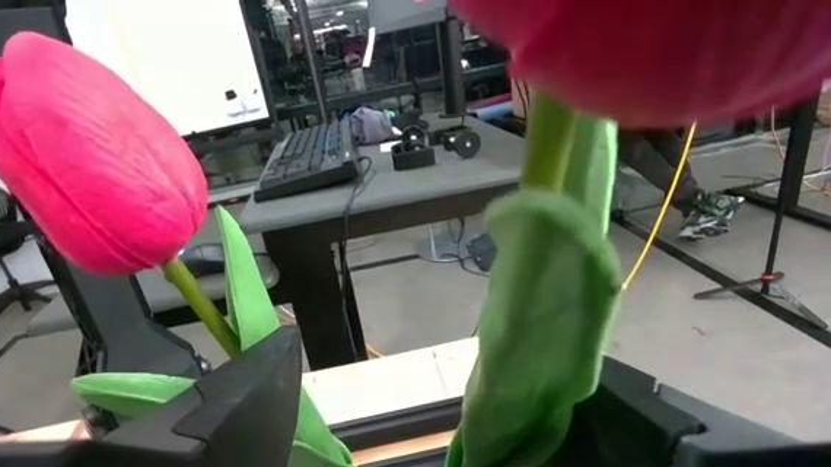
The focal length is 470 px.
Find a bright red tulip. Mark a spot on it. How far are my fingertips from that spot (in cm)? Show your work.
Where the fingertips would meet: pixel (419, 343), depth ~ 10.9 cm
Bright red tulip: pixel (75, 146), depth ~ 7.7 cm
Ahead = object depth - fingertip depth = 7.7 - 10.9 = -3.2 cm
Right of the fingertips ~ -5.9 cm
Down from the fingertips ~ -3.7 cm
Distance = sqrt(ahead**2 + right**2 + down**2) = sqrt((-3.2)**2 + (-5.9)**2 + (-3.7)**2) = 7.7 cm
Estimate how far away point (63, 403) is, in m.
1.997
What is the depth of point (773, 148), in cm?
312.5
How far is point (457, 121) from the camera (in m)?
0.968
